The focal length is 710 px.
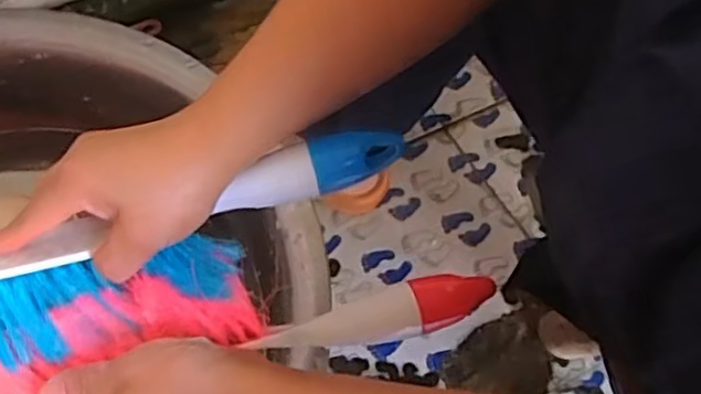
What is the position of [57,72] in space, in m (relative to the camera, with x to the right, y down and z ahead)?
(-0.289, -0.123, 0.678)

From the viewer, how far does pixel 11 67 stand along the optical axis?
2.201ft

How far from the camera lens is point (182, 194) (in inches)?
13.92

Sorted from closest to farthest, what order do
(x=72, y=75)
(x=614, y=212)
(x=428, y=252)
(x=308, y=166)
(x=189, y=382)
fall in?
(x=614, y=212) < (x=189, y=382) < (x=308, y=166) < (x=72, y=75) < (x=428, y=252)

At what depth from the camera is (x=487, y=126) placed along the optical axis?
862 mm

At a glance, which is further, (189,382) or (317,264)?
(317,264)

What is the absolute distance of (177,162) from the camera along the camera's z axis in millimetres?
350

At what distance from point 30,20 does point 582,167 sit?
0.572 m

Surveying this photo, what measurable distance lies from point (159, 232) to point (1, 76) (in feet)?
1.403

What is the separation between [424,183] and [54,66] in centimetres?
41.2

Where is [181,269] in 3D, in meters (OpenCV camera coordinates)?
(-0.094, 0.040, 0.389)

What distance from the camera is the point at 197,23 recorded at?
35.08 inches

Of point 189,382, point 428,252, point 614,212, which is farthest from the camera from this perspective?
point 428,252

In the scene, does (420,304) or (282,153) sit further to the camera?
(420,304)

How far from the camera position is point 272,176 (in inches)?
14.96

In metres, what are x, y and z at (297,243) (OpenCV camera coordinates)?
(-0.044, 0.038, 0.582)

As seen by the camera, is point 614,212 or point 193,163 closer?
point 614,212

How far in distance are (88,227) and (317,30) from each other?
0.535 feet

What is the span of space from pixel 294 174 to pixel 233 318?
8.7cm

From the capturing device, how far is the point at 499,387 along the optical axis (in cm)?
70.8

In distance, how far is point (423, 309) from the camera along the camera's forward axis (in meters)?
0.417

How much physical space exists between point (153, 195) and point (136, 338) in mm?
84

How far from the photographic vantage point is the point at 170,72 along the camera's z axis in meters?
0.655
